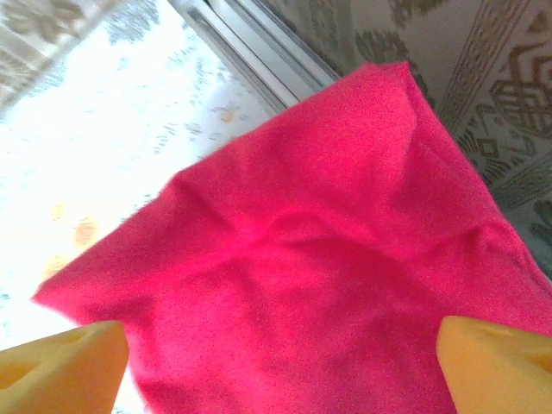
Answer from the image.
In camera coordinates, the metal rail located at (250, 51) has a depth of 26.6 cm.
The z-distance from the camera to the red-pink t-shirt located at (319, 259) is 13.4 cm.
The distance separating the metal rail located at (250, 51) and the red-pink t-shirt located at (319, 259) is roughly 19.9 cm.
Looking at the surface at (210, 356) and the surface at (84, 69), the camera sits closer to the surface at (210, 356).
